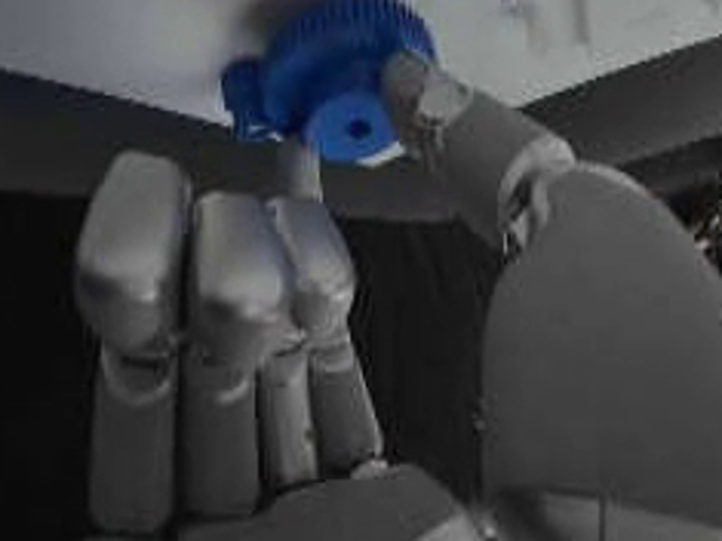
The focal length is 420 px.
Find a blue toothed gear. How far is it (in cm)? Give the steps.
Location: (314, 81)
Endpoints: (287, 22), (382, 147)
Apparent size = sqrt((382 - 287)**2 + (147 - 22)**2) = 157 px
Physical size ~ 4.7 cm
Depth = focal length * physical size / apparent size = 420 * 4.7 / 157 = 12.6 cm
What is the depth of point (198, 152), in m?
0.222
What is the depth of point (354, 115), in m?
0.128
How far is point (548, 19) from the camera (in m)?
0.158
